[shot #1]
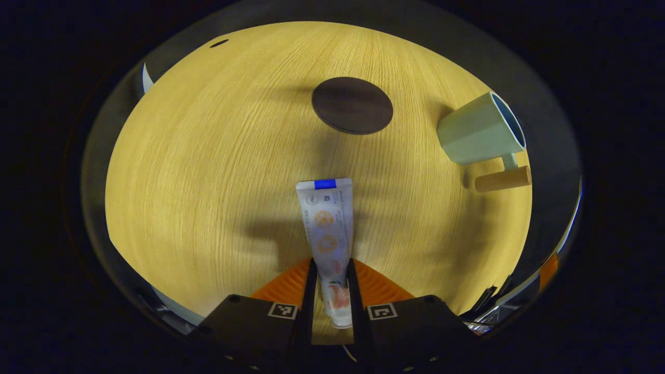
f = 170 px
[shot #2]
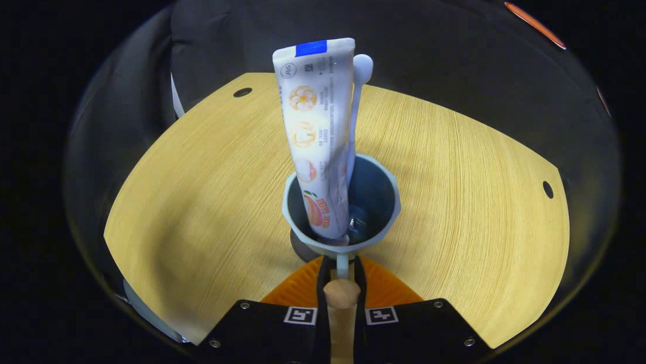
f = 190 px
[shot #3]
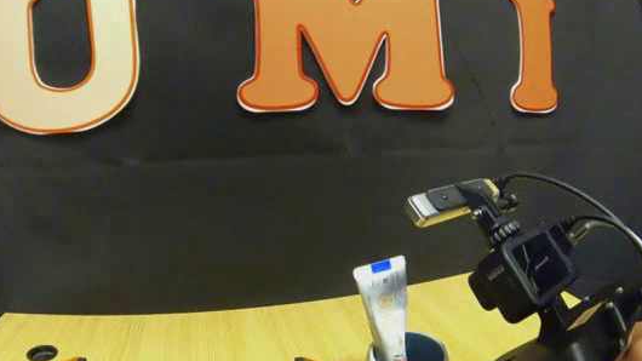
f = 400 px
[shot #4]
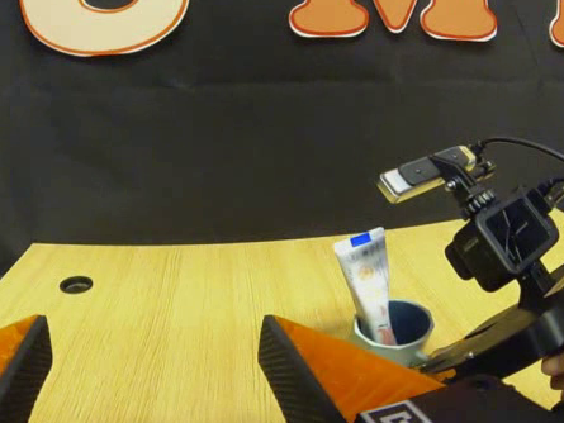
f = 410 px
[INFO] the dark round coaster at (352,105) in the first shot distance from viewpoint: 17 cm.
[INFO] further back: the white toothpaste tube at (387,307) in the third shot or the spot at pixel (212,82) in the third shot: The spot at pixel (212,82) in the third shot.
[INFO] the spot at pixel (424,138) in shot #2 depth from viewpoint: 27 cm.
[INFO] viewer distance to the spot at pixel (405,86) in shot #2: 33 cm.
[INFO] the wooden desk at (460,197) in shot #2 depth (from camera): 20 cm.
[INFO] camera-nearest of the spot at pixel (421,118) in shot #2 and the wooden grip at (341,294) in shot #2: The wooden grip at (341,294) in shot #2.
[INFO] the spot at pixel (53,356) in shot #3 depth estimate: 48 cm.
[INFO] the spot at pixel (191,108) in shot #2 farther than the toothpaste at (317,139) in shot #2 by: 34 cm.
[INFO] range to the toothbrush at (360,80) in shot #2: 10 cm.
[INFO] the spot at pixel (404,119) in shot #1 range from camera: 18 cm.
